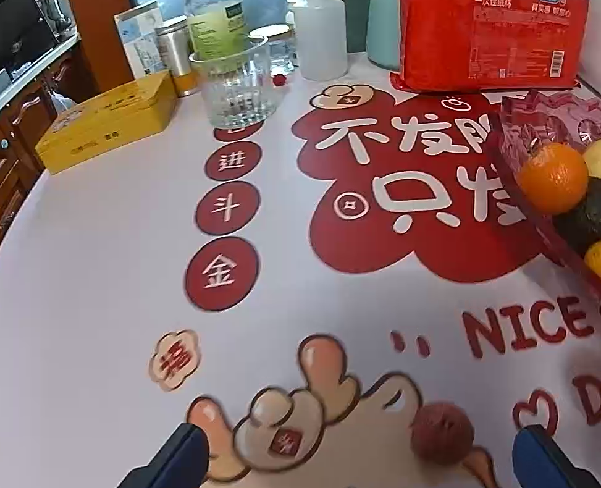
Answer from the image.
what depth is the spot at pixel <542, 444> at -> ~0.076 m
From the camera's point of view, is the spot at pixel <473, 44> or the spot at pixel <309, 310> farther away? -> the spot at pixel <473, 44>
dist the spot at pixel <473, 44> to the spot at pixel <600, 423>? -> ~0.391 m
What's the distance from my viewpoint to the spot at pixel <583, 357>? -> ~0.177 m
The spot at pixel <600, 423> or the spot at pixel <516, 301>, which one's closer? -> the spot at pixel <600, 423>
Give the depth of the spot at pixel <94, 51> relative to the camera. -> ~0.478 m
